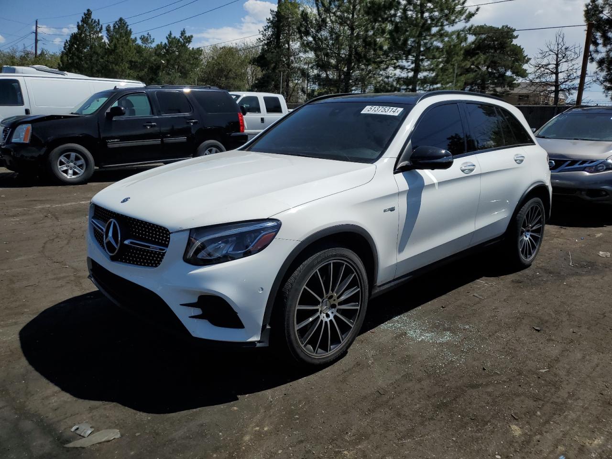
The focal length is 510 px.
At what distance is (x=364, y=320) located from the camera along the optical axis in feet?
13.3

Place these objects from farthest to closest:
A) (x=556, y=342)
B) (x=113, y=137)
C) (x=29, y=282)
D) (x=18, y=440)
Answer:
(x=113, y=137)
(x=29, y=282)
(x=556, y=342)
(x=18, y=440)

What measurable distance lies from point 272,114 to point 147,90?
5.91 metres

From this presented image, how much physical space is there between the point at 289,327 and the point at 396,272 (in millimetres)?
1112

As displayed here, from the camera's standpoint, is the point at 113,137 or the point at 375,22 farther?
the point at 375,22

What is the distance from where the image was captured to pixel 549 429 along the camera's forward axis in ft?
8.98

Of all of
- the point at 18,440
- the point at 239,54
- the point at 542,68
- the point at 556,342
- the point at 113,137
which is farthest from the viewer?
the point at 239,54

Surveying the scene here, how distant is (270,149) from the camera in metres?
4.26

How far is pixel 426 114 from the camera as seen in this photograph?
3996mm

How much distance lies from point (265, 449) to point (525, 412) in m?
1.49

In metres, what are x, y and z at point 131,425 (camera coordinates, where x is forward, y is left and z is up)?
(2.67, 0.92, -1.03)

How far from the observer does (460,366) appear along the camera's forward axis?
337 cm

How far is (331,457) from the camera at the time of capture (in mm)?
2479

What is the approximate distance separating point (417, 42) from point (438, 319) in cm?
2717

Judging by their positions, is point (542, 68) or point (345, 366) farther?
point (542, 68)

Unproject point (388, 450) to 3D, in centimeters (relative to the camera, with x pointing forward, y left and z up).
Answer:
(254, -41, -110)

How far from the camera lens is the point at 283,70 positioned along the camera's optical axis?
40.8 m

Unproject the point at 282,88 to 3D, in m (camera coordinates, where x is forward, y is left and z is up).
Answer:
(42.25, 1.93, 11.74)

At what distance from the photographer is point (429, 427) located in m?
2.73

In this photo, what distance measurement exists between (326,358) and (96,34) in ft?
149

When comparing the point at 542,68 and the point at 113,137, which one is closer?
the point at 113,137

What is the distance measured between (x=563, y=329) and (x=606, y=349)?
0.36 meters

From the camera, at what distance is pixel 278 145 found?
4.29 m
